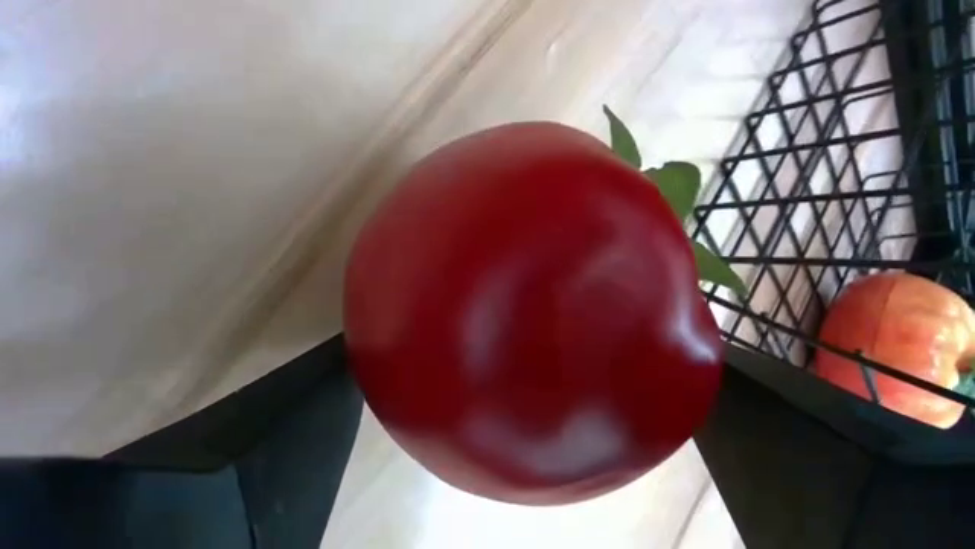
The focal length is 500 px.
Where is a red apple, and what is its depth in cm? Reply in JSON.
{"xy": [535, 311], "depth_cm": 6.8}
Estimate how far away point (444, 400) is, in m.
0.07
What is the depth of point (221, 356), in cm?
10.0
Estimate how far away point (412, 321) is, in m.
0.07
